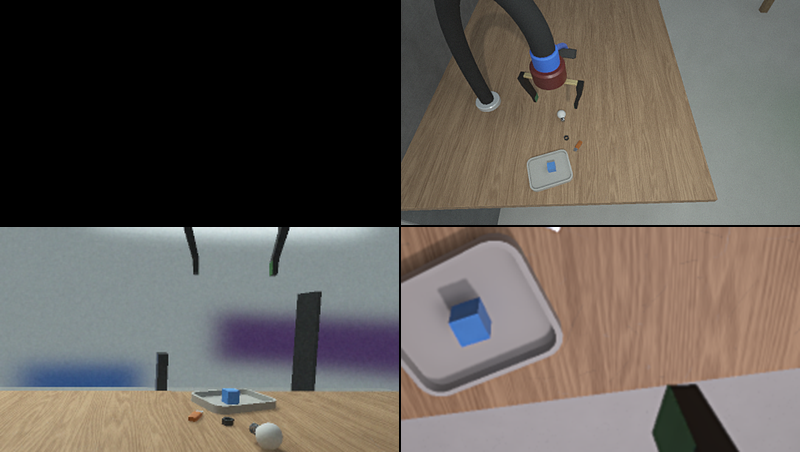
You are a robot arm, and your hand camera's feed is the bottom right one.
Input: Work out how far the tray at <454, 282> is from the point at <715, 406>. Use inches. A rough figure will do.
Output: 62
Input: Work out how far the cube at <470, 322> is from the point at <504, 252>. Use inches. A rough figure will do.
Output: 2
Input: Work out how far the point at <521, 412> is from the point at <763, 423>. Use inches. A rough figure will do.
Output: 36
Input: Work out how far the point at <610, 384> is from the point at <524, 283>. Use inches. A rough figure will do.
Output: 5
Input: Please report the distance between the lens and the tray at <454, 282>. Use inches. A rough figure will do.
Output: 13
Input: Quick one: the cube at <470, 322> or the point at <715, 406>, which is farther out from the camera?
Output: point at <715, 406>
